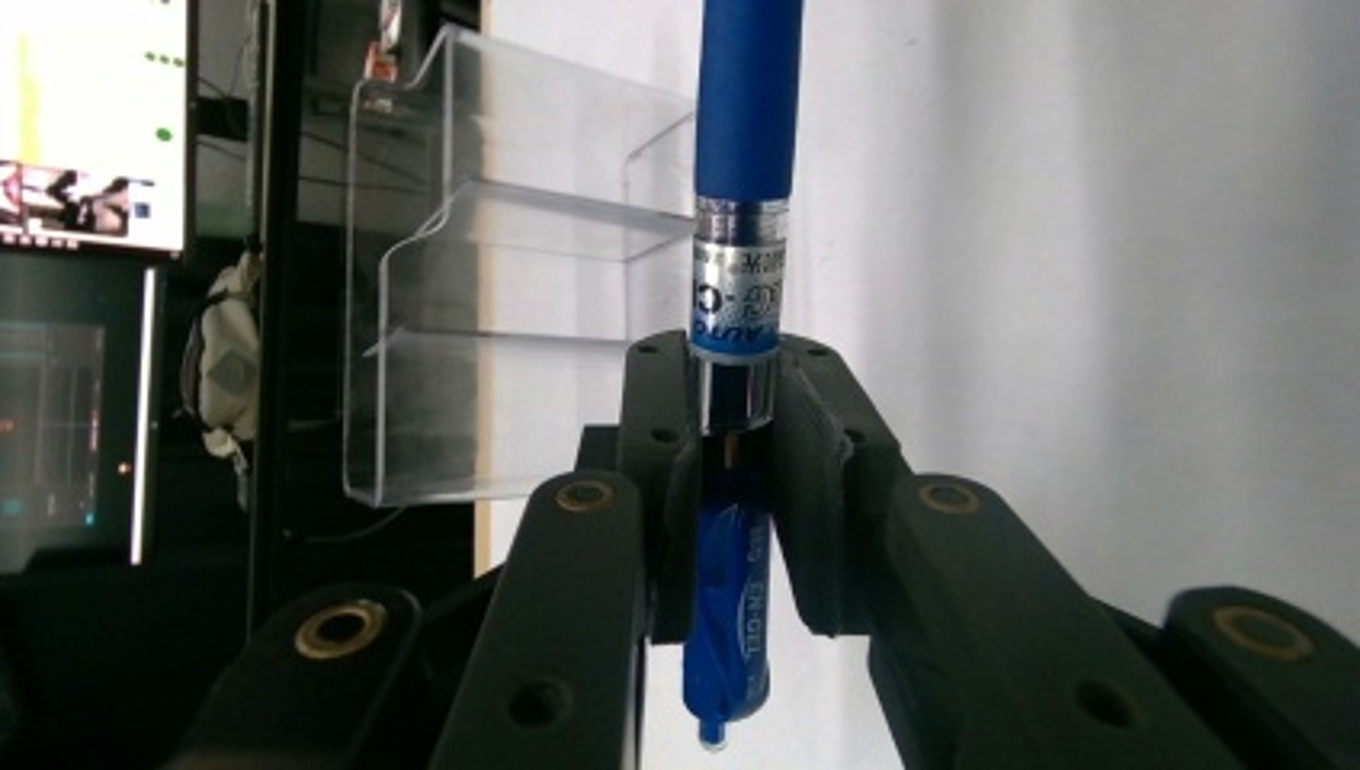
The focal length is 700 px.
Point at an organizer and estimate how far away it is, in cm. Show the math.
Position in the image: (521, 155)
Edge pixels: (514, 494), (522, 49)
Span in the image = sqrt((522 - 514)^2 + (494 - 49)^2) = 445 px
Real span ≈ 12.4 cm
Depth = focal length * real span / span in the image = 700 * 12.4 / 445 = 19.5 cm
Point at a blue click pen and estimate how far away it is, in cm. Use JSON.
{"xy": [768, 59], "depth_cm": 7.4}
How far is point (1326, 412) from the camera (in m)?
0.10
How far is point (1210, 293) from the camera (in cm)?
11.3
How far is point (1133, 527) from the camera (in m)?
0.12
